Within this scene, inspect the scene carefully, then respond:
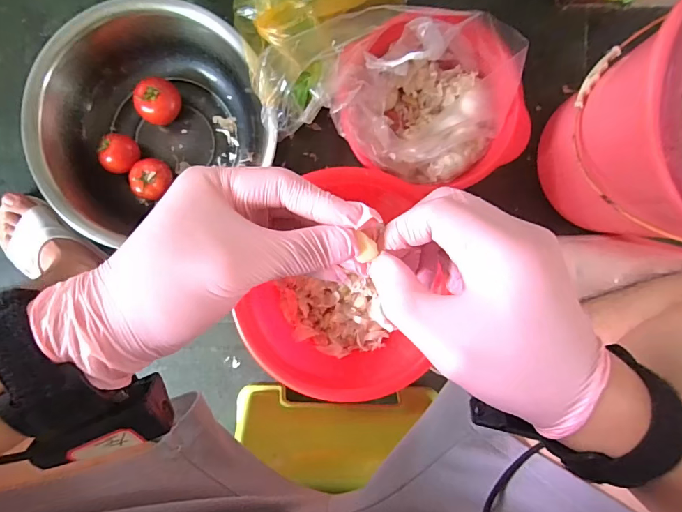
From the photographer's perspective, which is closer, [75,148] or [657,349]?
[657,349]

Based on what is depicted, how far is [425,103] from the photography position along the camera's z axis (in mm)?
720

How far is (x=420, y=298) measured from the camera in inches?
7.59

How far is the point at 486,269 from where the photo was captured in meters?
0.195

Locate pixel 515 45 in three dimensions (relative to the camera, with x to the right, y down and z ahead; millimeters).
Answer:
(238, -288, 586)

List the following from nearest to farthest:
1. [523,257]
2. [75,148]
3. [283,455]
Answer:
1. [523,257]
2. [283,455]
3. [75,148]

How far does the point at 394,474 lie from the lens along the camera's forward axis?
1.328 feet

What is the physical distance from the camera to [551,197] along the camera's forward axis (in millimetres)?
731

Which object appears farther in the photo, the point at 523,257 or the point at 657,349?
the point at 657,349

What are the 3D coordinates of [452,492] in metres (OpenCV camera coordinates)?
(0.098, 0.209, 0.371)

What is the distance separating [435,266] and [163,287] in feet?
0.470

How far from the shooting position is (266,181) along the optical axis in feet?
0.673

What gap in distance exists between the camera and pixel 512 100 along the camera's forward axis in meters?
0.640

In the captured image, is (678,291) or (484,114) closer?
(678,291)

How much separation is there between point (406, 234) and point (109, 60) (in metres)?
0.692

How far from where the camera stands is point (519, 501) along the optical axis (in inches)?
13.44

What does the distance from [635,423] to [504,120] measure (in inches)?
21.92

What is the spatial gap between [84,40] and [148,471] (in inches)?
24.63

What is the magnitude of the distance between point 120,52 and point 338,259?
2.270 feet

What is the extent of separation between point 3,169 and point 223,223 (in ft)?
2.514

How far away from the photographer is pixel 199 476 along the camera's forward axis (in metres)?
0.363

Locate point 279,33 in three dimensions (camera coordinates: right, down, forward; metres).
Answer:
(-0.083, -0.296, 0.559)

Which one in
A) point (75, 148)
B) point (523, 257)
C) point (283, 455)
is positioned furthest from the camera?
point (75, 148)
